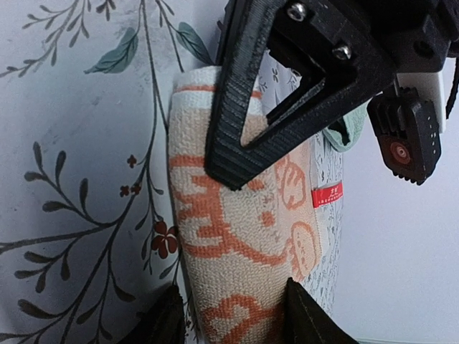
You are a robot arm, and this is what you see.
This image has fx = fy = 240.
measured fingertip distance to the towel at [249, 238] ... 29 mm.
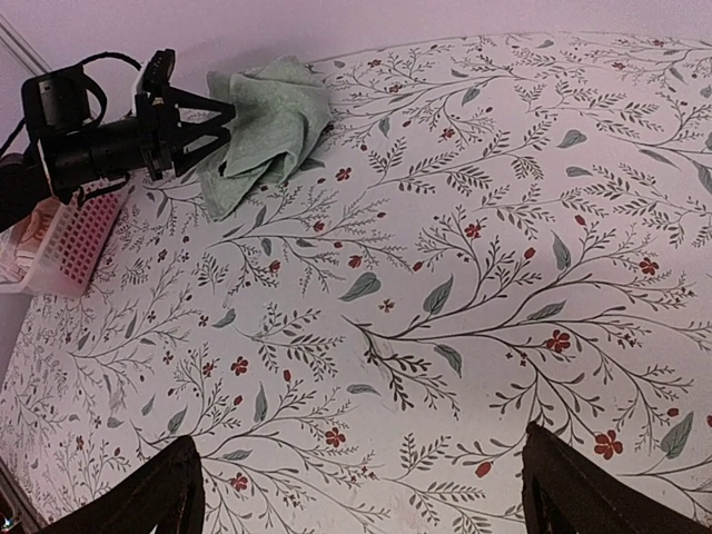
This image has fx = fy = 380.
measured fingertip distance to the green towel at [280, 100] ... 380 mm.
